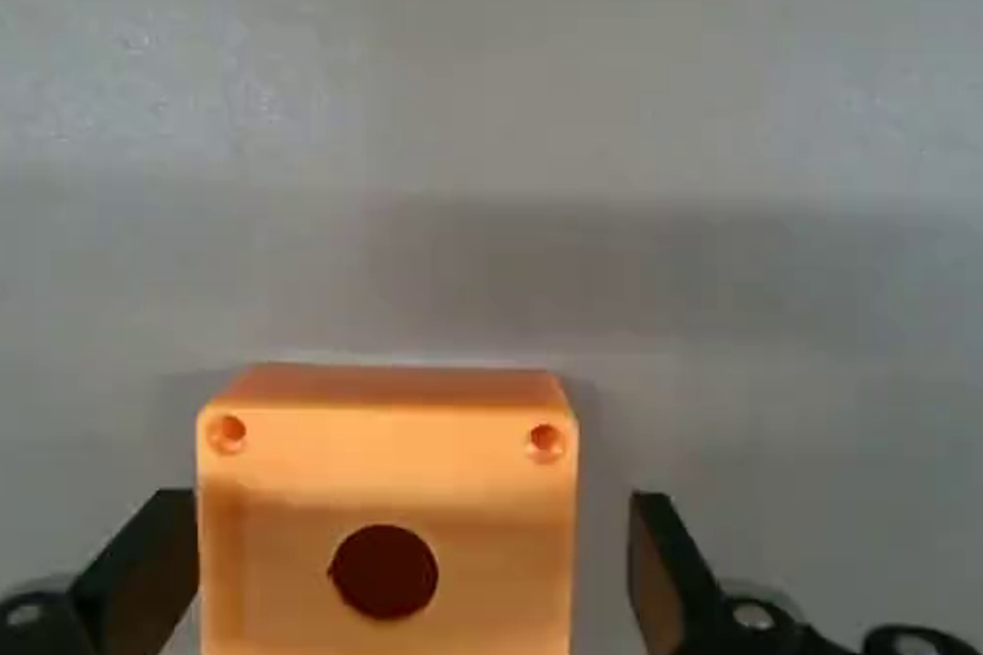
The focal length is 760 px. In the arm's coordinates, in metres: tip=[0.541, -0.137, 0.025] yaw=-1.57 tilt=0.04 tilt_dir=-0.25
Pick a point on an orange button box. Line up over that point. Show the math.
Orange button box: pixel (386, 537)
Where the gripper would land: (417, 504)
Error right in the picture ≈ -0.006 m
Error up in the picture ≈ -0.005 m
Picture right, in the arm's axes = (cos(yaw), sin(yaw)) = (cos(-1.57), sin(-1.57)) = (0.001, -1.000)
Picture up, in the arm's axes = (-sin(yaw), cos(yaw)) = (1.000, 0.001)
Move = error right × picture right + error up × picture up = -0.006 × (0.001, -1.000) + (-0.005) × (1.000, 0.001) = (-0.005, 0.006) m
New position = tip + move = (0.541, -0.137) + (-0.005, 0.006) = (0.536, -0.131) m
Distance to move = √((-0.005)² + 0.006²) = 0.008 m
Lined up before the move (within 0.02 m)? 0.008 < 0.02, so yes
